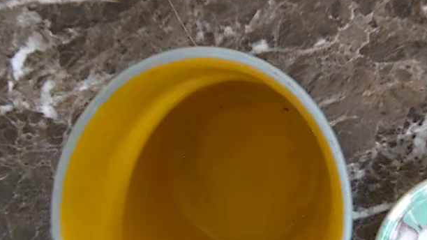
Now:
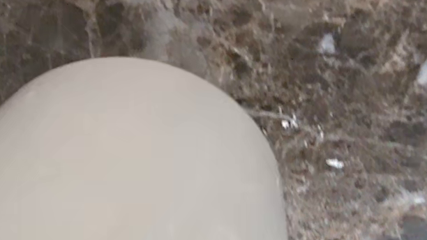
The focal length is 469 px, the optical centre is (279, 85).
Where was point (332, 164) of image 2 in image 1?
out of view
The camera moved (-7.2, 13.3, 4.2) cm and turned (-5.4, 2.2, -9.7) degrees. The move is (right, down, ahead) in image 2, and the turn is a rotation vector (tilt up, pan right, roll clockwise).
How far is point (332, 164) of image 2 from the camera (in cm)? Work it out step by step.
Match in image 1: out of view, so can't triangulate
Estimated depth: about 21.0 cm
